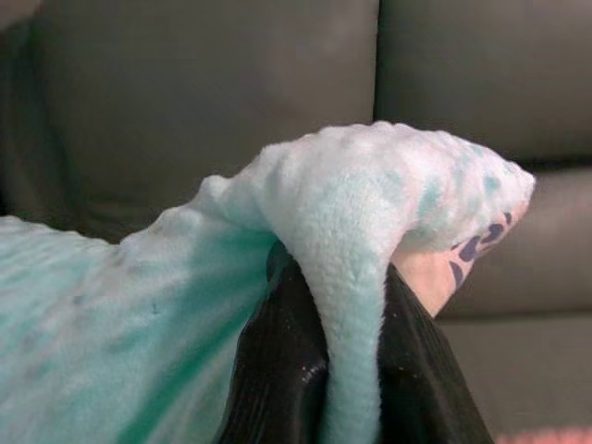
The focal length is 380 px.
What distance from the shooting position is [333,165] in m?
0.079

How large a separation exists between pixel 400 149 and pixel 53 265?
0.146 metres

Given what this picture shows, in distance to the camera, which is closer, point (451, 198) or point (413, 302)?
point (413, 302)

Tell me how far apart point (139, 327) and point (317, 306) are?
61 mm

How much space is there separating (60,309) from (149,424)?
5.5 cm

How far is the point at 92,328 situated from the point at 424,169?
9.8cm

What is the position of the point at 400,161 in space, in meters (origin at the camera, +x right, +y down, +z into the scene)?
(0.023, -0.014, 0.087)

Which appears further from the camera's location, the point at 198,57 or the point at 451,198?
the point at 198,57

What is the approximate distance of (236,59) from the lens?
1.672 feet

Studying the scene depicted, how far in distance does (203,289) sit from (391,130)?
7.2 centimetres

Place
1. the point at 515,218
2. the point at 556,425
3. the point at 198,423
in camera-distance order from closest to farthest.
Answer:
the point at 198,423, the point at 515,218, the point at 556,425

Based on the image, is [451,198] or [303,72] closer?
[451,198]

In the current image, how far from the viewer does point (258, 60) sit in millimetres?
511

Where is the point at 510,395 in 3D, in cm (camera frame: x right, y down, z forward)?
(29.0, 24.2, 52.5)

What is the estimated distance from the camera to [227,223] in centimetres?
11.4

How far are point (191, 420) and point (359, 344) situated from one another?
50 millimetres

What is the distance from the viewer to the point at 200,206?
123 mm

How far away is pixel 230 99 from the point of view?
1.701 feet

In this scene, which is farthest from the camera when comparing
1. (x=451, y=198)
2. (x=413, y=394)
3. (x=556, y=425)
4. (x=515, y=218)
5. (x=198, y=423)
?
(x=556, y=425)

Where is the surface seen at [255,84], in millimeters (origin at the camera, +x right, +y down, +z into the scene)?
(-62, -189, 517)

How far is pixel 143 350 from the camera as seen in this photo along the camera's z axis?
97 millimetres

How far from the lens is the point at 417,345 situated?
0.059m

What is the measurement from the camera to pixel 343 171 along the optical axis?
0.245 ft
